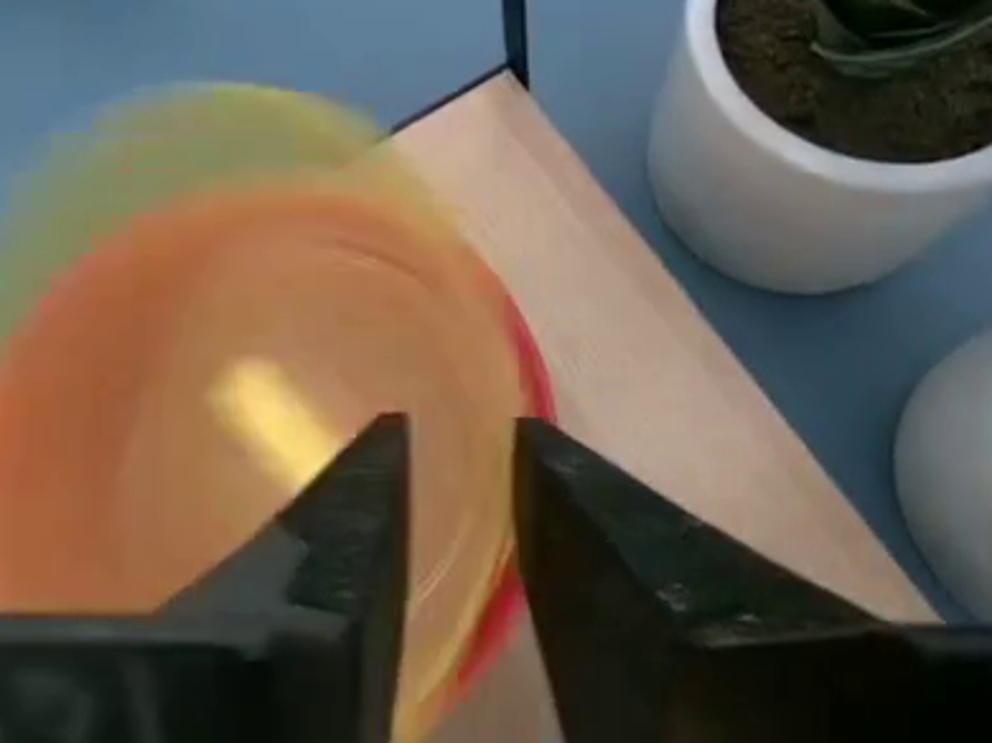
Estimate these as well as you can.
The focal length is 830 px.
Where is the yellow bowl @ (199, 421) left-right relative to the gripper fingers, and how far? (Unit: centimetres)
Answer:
left 4.9 cm
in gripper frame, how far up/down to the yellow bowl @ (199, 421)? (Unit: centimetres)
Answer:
down 2.6 cm
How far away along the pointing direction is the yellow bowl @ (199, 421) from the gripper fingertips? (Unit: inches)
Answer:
about 2.2 in
